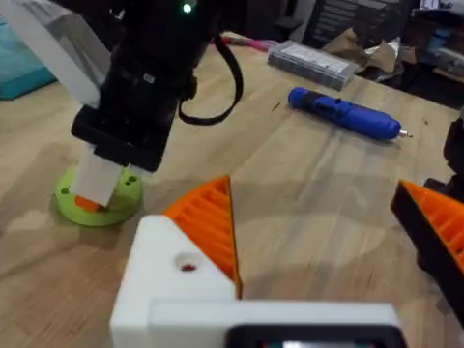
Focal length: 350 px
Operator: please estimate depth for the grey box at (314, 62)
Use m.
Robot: About 0.801 m
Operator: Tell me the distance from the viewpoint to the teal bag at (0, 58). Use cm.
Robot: About 49.1 cm
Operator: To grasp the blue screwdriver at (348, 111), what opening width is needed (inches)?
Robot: About 1.8 in
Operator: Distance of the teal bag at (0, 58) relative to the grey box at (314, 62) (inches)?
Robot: About 23.8 in
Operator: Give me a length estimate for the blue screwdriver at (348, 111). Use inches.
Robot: About 9.1 in
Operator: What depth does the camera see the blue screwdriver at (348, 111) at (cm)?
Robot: About 61.7 cm
